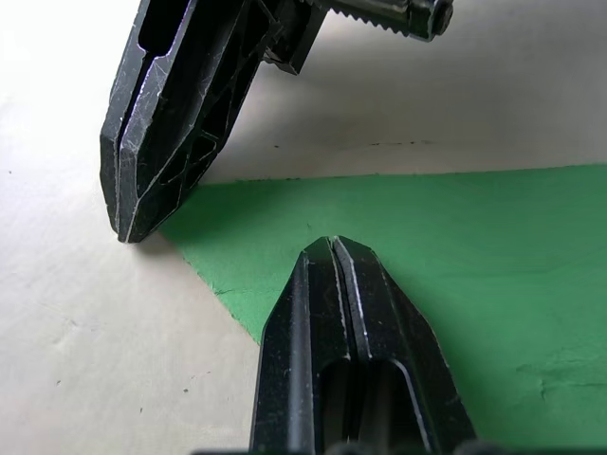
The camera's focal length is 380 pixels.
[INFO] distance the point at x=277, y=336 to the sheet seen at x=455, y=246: 6.6 cm
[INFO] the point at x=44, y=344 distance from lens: 10.2 cm
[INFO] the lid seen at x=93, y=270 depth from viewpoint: not in this picture
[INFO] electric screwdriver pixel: no electric screwdriver in this image
